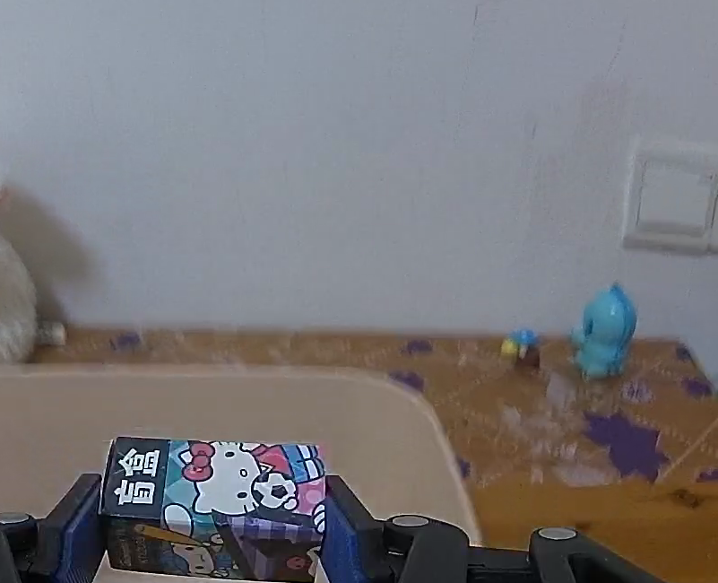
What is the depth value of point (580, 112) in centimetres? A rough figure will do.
50
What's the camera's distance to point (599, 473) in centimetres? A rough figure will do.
41
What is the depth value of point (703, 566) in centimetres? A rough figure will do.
33
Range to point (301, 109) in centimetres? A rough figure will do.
50
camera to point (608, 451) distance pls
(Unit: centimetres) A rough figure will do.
43
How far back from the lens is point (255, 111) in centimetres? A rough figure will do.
50
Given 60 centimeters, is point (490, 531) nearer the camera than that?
Yes
